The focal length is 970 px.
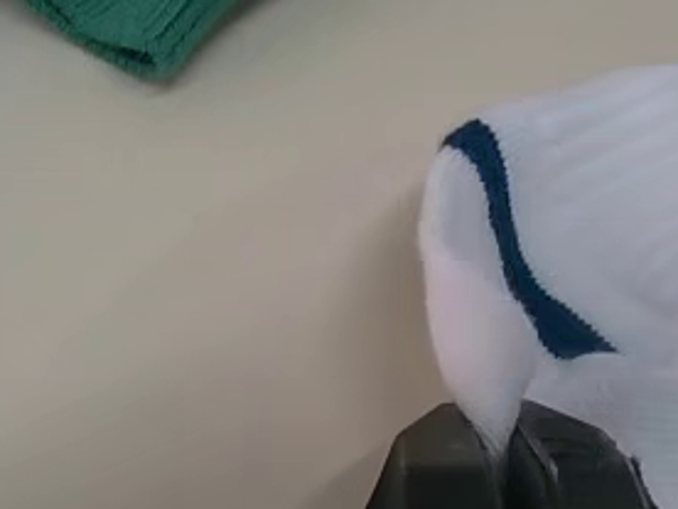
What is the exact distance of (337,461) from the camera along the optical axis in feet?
0.346

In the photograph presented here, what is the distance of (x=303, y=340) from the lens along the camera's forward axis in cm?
11.3

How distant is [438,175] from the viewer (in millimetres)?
109

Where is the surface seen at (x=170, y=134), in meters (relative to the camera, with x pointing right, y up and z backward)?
(-0.022, 0.016, -0.133)

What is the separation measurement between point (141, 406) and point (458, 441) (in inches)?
1.65

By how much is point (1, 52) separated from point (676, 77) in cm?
9.1

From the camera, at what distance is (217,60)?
14.2 centimetres

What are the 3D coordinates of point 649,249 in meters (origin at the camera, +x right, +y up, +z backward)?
(0.037, 0.001, -0.115)

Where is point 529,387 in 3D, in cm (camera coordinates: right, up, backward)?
(1.9, -1.3, -9.7)

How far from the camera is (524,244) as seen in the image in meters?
0.111

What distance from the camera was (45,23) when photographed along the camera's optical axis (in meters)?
0.143

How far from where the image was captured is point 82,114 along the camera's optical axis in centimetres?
13.3

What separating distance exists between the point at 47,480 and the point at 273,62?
68mm

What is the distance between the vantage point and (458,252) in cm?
10.5

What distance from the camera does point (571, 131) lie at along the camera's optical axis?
11.9cm
